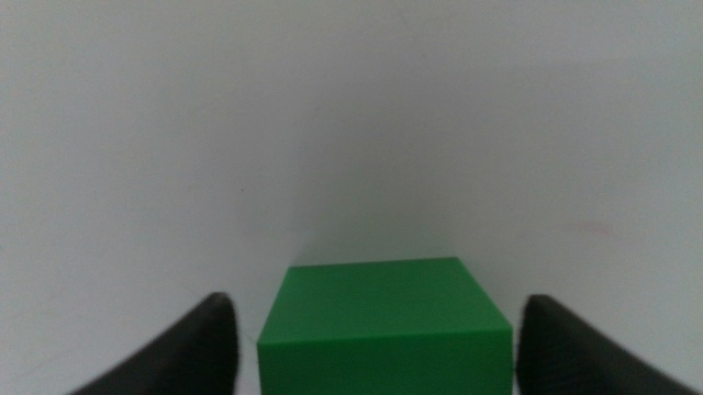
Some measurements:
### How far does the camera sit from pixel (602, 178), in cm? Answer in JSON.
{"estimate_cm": 15.2}

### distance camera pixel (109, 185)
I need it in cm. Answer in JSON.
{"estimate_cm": 15.0}

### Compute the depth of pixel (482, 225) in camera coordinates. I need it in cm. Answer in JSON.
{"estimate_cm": 15.4}

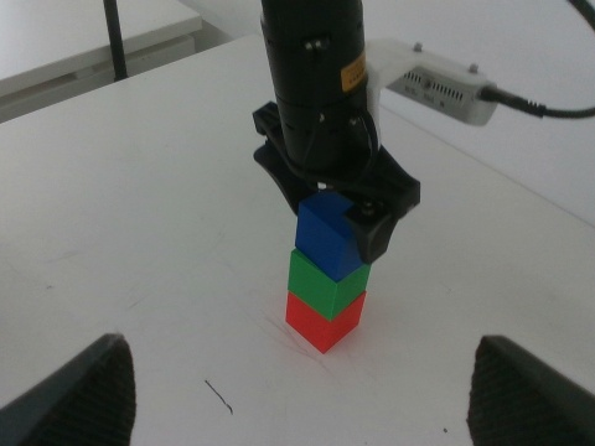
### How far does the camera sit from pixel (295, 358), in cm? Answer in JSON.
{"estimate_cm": 50.9}

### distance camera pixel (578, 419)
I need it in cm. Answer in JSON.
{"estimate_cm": 8.4}

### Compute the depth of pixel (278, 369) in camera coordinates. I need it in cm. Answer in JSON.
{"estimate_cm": 49.9}

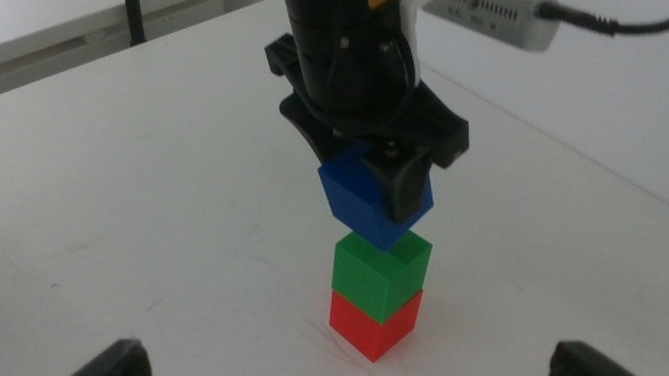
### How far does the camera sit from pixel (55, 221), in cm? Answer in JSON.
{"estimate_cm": 59.3}

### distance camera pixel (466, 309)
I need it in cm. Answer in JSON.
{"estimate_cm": 55.9}

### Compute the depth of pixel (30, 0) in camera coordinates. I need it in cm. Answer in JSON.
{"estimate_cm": 84.3}

